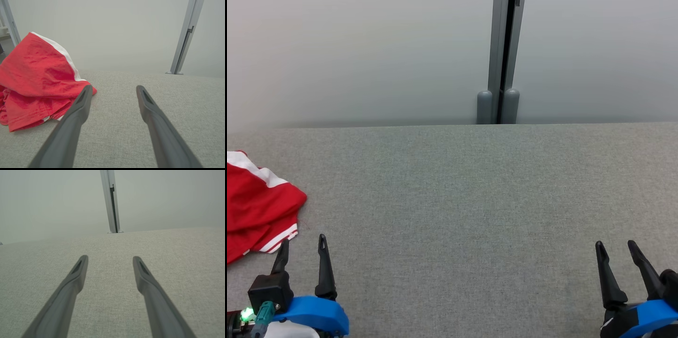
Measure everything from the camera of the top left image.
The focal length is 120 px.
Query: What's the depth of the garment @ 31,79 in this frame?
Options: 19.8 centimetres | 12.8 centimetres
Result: 19.8 centimetres
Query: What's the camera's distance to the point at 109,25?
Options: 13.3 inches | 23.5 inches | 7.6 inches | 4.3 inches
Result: 23.5 inches
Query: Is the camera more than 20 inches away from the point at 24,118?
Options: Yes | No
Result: No
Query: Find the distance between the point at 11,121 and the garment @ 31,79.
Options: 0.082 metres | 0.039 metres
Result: 0.082 metres
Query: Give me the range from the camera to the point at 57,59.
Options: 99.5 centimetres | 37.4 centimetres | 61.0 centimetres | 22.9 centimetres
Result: 22.9 centimetres
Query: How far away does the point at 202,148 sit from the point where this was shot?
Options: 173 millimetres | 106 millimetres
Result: 173 millimetres
